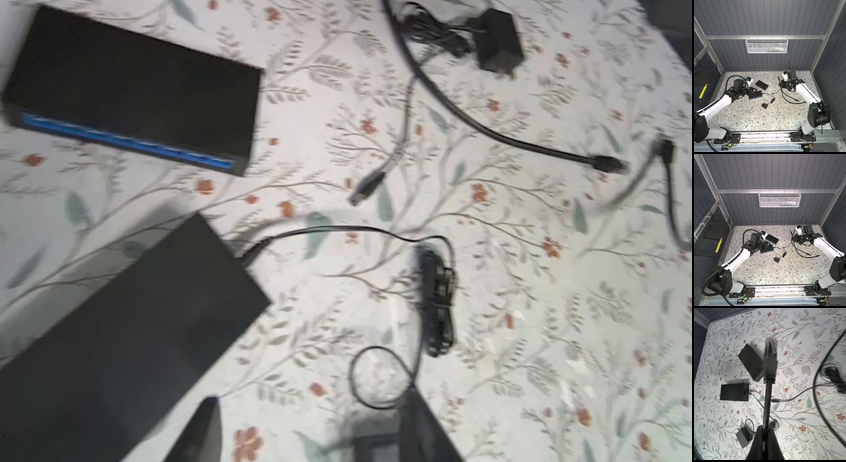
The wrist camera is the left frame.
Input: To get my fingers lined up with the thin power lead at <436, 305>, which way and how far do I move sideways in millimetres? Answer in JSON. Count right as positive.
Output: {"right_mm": 87}
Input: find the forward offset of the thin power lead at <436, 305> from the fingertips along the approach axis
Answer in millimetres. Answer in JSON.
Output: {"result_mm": 163}
